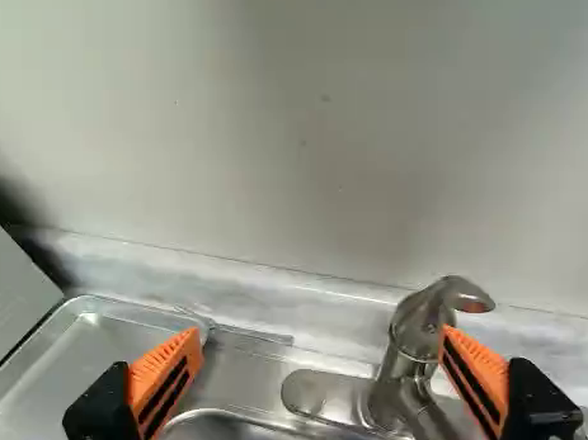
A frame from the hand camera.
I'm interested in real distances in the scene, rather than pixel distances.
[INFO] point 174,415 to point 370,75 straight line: 406 millimeters
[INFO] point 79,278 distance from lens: 478 millimeters
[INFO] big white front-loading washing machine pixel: not found
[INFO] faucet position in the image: 412,346
